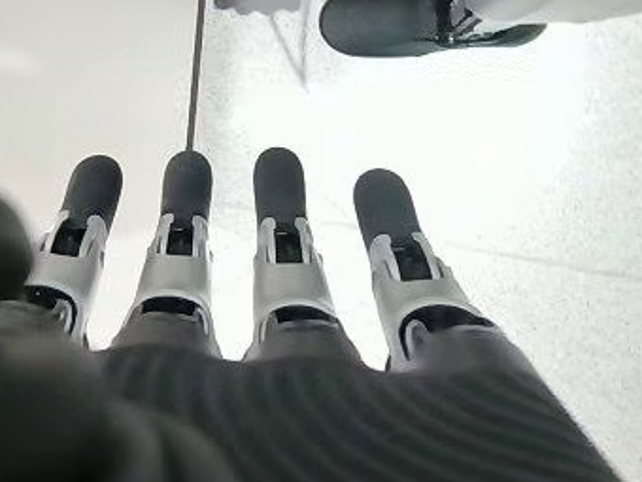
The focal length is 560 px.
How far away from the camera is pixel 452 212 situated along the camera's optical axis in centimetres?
54.4

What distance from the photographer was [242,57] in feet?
1.65

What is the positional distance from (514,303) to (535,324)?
25mm

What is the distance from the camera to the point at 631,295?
0.56 meters

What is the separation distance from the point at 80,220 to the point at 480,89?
46.1cm

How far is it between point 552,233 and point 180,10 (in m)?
0.37

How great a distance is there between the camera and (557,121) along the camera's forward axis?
0.52m

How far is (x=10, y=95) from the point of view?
0.21 meters

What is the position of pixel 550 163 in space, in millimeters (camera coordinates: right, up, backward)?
(187, 68, -527)

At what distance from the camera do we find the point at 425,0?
1.485 feet

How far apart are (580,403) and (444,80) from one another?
1.038ft

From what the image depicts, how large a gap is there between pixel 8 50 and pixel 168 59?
7.24 inches

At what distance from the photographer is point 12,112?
217mm

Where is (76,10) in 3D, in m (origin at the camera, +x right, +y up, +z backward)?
(-0.118, 0.113, -0.249)

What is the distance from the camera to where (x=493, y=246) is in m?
0.55

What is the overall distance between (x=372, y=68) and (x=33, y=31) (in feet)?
1.12

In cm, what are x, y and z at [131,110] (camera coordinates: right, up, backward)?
(-11.9, 8.2, -33.5)

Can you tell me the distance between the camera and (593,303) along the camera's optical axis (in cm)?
56.1
